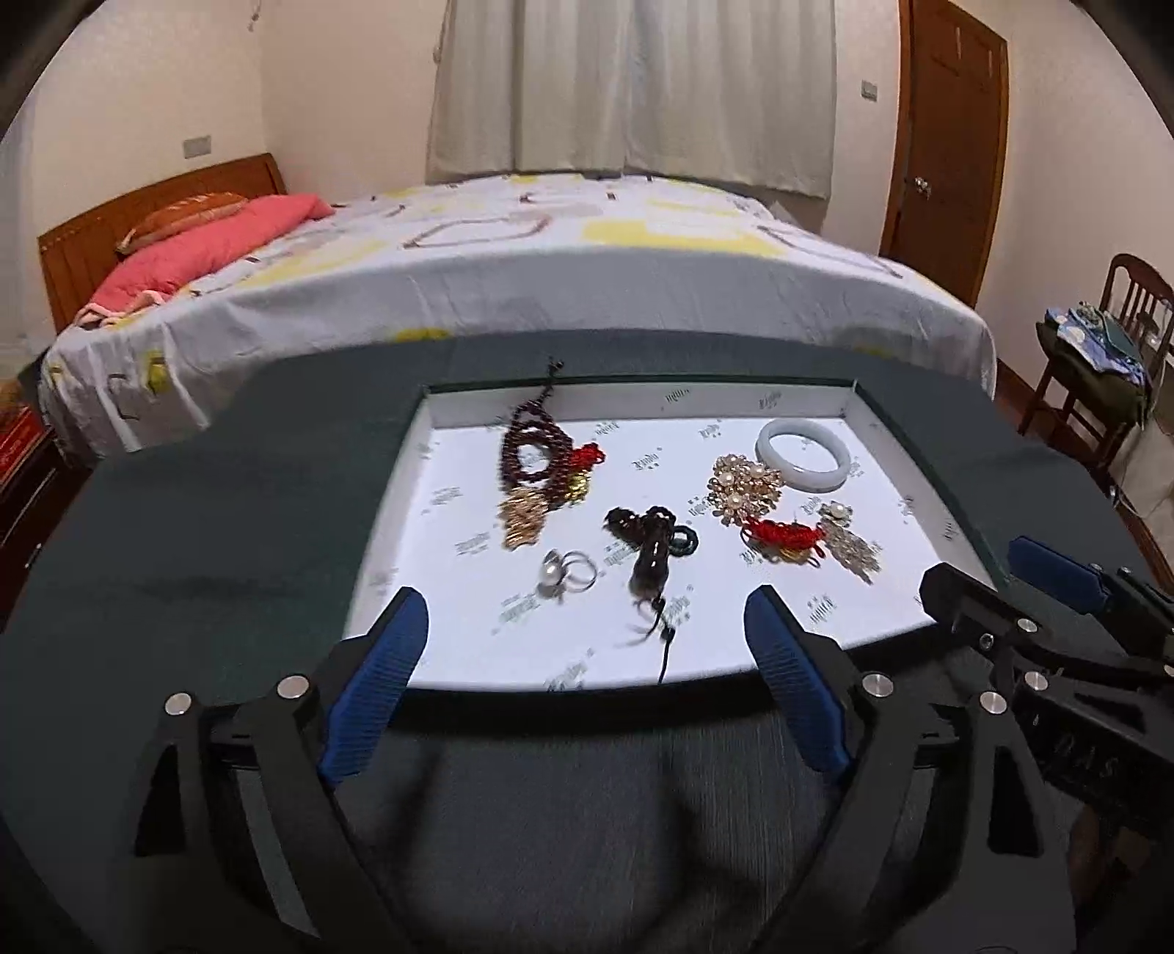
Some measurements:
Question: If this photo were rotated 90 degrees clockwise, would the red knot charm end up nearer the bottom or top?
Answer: bottom

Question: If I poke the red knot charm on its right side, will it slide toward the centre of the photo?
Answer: yes

